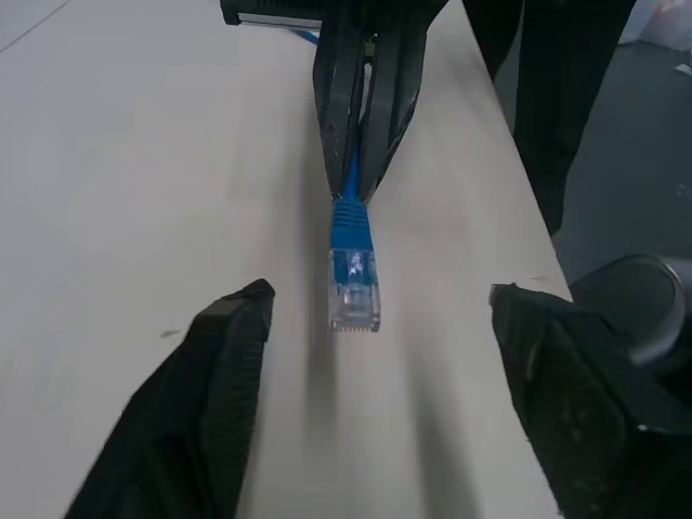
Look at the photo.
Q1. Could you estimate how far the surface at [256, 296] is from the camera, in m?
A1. 0.098 metres

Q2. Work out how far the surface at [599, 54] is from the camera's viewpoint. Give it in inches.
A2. 24.9 inches

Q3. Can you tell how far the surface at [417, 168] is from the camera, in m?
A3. 0.242 metres

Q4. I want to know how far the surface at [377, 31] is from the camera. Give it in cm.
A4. 12.8 centimetres

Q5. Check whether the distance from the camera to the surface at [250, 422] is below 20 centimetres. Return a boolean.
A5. True

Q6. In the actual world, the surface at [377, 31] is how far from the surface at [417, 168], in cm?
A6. 12.0 centimetres

